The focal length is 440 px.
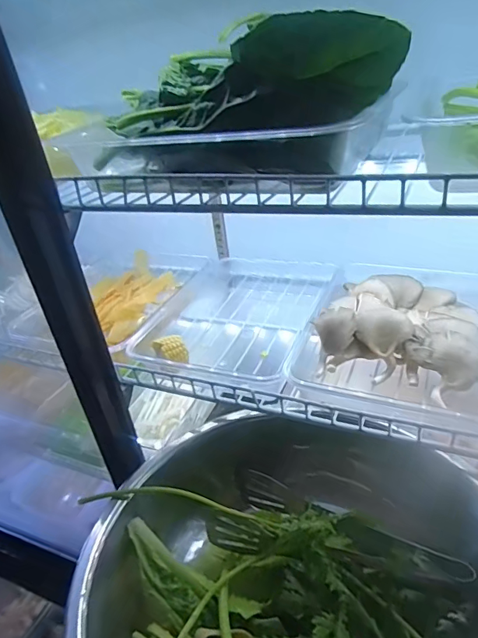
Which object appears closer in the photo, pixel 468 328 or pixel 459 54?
pixel 468 328

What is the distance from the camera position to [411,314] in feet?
1.69

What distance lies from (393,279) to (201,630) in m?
0.43

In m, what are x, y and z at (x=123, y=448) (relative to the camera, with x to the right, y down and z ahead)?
(-0.154, 0.173, 0.594)

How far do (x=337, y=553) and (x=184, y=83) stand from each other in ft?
1.53

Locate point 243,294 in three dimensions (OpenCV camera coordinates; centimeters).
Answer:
(0.8, -4.0, 71.9)

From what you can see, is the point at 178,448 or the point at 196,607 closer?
the point at 196,607

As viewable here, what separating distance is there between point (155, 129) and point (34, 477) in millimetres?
871

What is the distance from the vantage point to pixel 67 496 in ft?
3.48

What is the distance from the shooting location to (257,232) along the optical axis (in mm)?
784

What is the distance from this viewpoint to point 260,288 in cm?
72.2

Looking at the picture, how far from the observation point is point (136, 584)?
430 millimetres

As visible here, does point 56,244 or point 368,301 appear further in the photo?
point 368,301

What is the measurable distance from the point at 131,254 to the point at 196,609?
1.905 feet

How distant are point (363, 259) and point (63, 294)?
1.747 feet

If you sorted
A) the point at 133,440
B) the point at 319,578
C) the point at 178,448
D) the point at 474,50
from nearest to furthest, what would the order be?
the point at 319,578
the point at 178,448
the point at 133,440
the point at 474,50

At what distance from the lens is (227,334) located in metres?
0.62

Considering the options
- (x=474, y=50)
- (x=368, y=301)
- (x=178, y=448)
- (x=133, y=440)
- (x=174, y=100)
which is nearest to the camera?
(x=174, y=100)

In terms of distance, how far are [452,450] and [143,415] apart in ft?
1.67

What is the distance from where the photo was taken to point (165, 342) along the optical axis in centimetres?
54.3

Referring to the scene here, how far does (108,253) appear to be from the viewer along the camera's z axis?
76.5cm

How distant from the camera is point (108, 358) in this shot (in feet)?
1.75

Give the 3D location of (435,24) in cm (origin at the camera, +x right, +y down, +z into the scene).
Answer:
(30.9, -46.3, 69.9)
